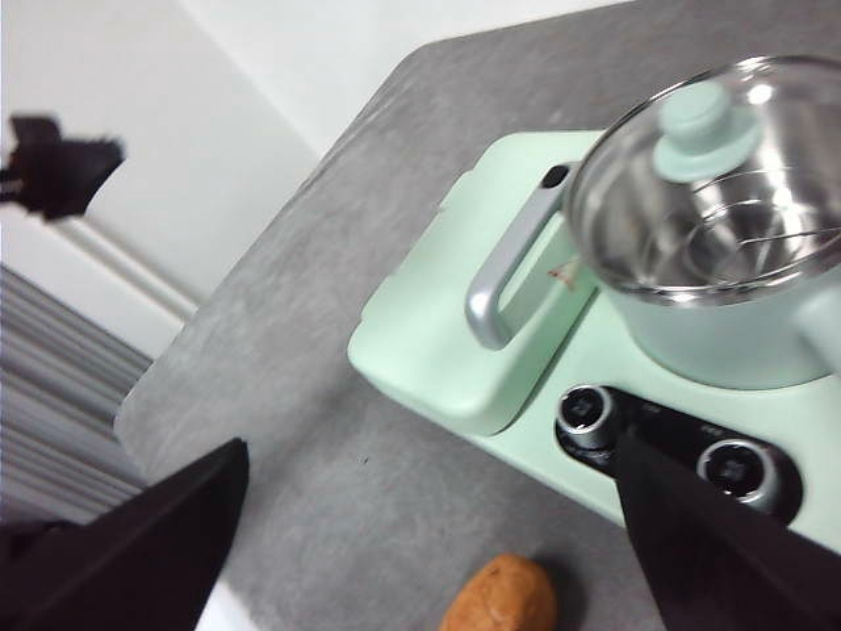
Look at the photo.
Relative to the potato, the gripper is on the left.
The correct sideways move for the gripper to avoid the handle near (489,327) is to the left.
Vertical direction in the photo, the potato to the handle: up.
